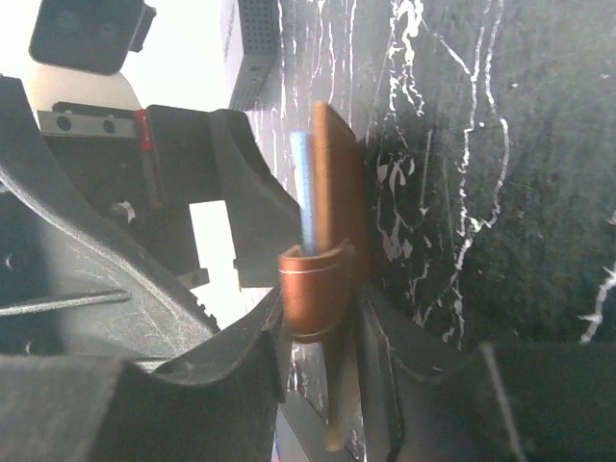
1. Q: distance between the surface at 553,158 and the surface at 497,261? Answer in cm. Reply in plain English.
Straight-line distance, the surface at 553,158 to the surface at 497,261: 3.2 cm.
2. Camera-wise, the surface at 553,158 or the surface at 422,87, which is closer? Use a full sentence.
Weighing the surface at 553,158 against the surface at 422,87 for camera distance, the nearer is the surface at 553,158.
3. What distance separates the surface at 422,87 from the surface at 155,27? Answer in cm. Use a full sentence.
The distance separating the surface at 422,87 and the surface at 155,27 is roughly 64.9 cm.
